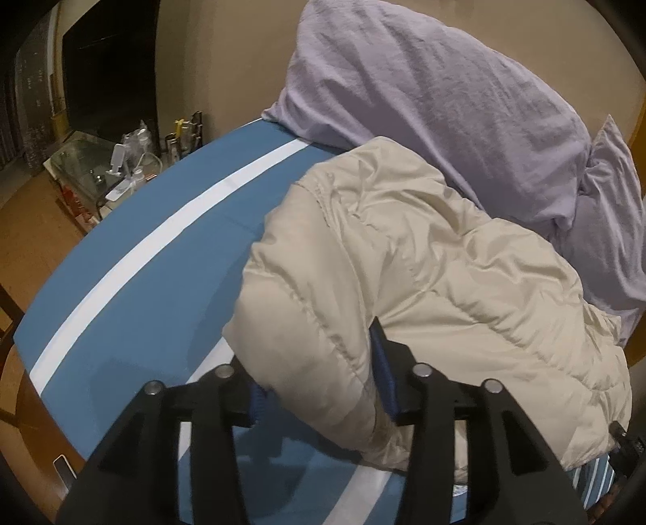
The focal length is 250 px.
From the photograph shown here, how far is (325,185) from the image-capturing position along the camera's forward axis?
0.155m

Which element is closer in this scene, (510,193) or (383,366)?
(383,366)

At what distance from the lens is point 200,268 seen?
202 millimetres

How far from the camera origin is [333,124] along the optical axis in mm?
353

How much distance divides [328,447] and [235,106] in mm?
813

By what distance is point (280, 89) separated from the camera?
0.530 m

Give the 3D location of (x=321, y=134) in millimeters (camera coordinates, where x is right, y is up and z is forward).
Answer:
(-1, 208, 363)

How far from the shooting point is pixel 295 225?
0.358 feet

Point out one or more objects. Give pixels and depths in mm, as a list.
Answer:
- cream puffer jacket (424, 263): 163 mm
- blue cover (133, 283): 175 mm

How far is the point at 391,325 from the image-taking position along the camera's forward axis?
0.145m

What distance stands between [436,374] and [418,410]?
0.051 feet

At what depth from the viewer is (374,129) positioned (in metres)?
0.347

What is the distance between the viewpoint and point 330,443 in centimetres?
13.9

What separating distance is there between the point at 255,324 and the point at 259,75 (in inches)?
27.75

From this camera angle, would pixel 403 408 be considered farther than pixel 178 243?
No

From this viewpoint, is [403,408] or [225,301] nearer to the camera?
[403,408]

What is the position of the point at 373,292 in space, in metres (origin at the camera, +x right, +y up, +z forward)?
(0.028, -0.015, 0.130)

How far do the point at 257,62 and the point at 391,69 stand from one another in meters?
0.426
